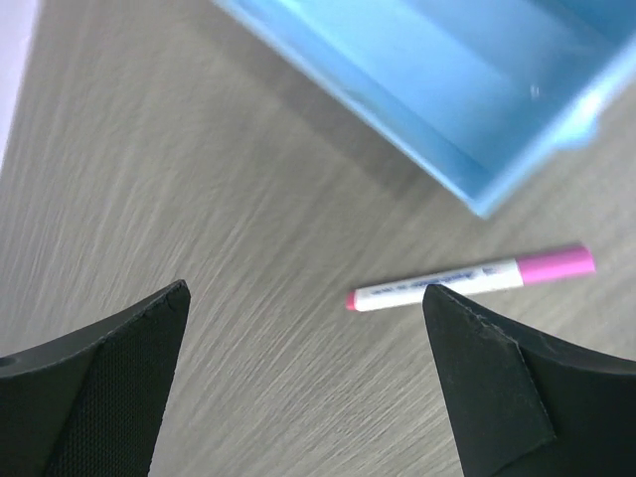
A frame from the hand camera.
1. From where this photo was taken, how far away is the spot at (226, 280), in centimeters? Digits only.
26.6
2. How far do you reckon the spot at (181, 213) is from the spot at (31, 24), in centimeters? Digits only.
17.1
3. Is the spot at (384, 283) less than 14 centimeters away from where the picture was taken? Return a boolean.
false
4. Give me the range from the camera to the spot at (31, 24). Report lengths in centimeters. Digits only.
27.1
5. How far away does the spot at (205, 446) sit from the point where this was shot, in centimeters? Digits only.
32.1
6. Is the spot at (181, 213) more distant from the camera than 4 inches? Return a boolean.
true
